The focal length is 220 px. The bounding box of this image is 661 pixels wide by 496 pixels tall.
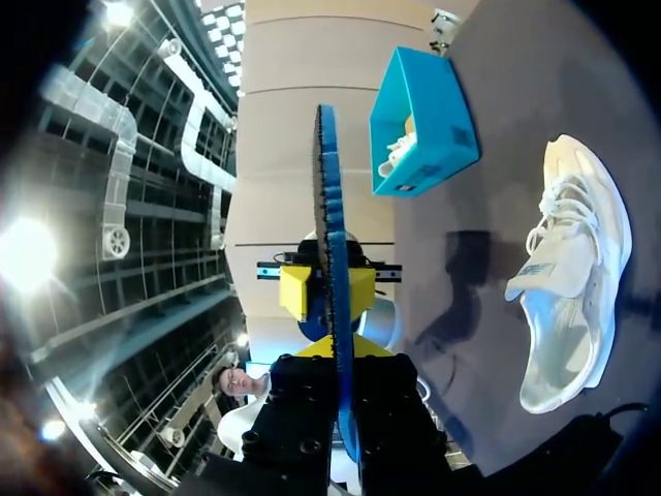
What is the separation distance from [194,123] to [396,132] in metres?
6.638

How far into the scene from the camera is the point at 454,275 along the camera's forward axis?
0.458 m

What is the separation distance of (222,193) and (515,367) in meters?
8.610

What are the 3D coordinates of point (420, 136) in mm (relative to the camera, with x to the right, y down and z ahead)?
(131, -202, 321)

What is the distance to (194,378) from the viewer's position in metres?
5.462

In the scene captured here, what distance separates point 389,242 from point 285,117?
1.424 metres

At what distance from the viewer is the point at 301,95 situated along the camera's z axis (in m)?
1.524

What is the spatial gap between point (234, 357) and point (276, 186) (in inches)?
349.41

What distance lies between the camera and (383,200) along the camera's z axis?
5.773ft

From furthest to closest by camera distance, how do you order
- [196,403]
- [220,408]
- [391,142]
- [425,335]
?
[220,408], [196,403], [391,142], [425,335]

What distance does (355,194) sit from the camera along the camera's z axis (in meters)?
1.756

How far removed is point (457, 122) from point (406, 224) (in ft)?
1.550

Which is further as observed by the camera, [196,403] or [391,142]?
[196,403]

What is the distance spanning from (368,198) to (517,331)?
5.311 feet

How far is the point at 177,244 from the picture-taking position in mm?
5327

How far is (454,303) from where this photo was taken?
45.1cm

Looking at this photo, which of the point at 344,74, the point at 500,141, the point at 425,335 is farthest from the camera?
the point at 344,74

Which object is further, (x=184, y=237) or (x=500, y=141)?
(x=184, y=237)

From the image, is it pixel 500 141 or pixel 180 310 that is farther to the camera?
pixel 180 310

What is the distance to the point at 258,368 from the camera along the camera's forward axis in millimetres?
1699

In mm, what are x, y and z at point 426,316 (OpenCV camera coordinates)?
(244, 189, 605)

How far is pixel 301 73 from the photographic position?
1418 mm

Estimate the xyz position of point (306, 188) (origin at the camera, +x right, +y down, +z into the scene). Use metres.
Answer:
(-0.323, -0.545, 1.738)
